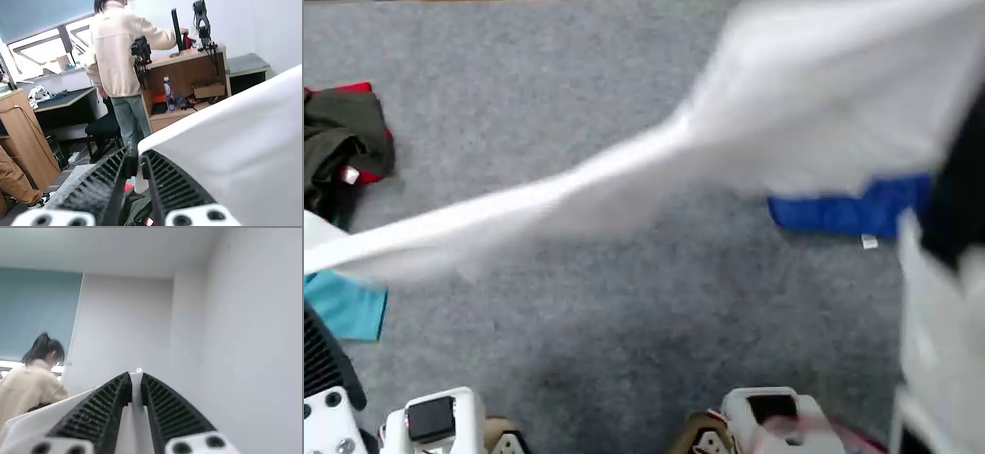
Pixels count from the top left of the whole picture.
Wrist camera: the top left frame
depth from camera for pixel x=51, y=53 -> 2.36 metres
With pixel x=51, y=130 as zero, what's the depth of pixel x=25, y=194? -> -0.90 metres
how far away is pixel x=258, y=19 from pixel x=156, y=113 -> 1.12 metres
